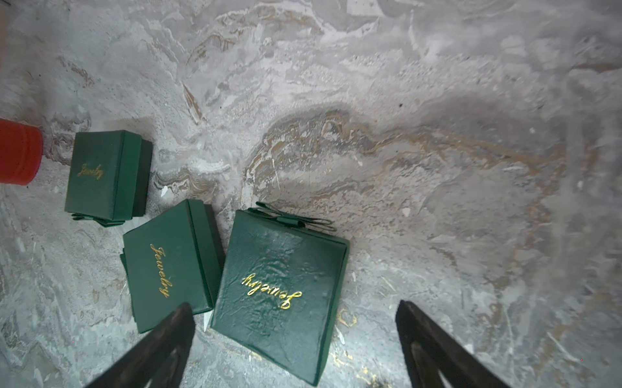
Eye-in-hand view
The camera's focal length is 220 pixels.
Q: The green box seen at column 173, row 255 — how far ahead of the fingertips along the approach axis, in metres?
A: 0.078 metres.
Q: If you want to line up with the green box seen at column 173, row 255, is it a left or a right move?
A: Left.
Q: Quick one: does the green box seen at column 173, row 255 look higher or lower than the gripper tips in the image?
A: Higher.
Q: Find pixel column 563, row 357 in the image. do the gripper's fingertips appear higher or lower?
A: Higher.
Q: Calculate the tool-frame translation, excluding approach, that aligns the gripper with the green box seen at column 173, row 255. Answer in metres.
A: Left 0.106 metres / down 0.039 metres.
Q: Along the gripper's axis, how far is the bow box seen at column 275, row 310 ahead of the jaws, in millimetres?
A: 35 millimetres.
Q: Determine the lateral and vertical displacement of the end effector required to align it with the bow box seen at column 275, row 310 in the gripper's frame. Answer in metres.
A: Left 0.016 metres / down 0.045 metres.
